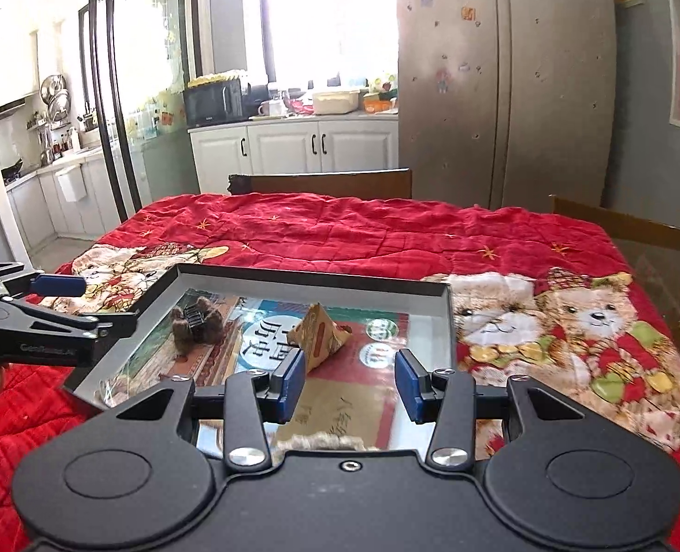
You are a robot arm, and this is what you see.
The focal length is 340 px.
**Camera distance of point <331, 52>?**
1.86 m

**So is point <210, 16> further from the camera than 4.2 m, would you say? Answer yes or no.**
no

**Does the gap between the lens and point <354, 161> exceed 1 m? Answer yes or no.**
yes

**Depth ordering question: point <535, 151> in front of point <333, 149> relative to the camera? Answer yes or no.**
yes

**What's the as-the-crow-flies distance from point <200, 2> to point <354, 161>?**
1.67 m

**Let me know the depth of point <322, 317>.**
0.28 m

